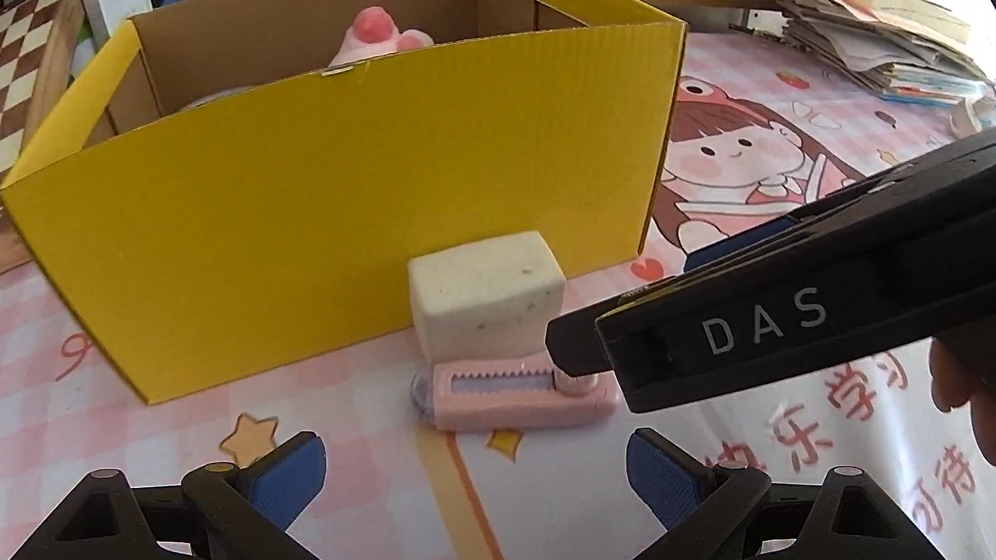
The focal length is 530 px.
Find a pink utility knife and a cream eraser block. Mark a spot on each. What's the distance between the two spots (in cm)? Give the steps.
Pink utility knife: at (521, 394), depth ≈ 18.3 cm
Cream eraser block: at (486, 298), depth ≈ 18.2 cm
Difference in the image plane ≈ 3.6 cm
Depth difference = 18.3 - 18.2 = 0.1 cm
Distance = √(difference in the image plane² + depth difference²) = √(3.6² + 0.1²) = 3.6 cm
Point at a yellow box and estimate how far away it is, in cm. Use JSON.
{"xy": [231, 238], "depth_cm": 15.7}
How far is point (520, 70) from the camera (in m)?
0.15
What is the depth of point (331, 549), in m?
0.16
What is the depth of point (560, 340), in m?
0.14
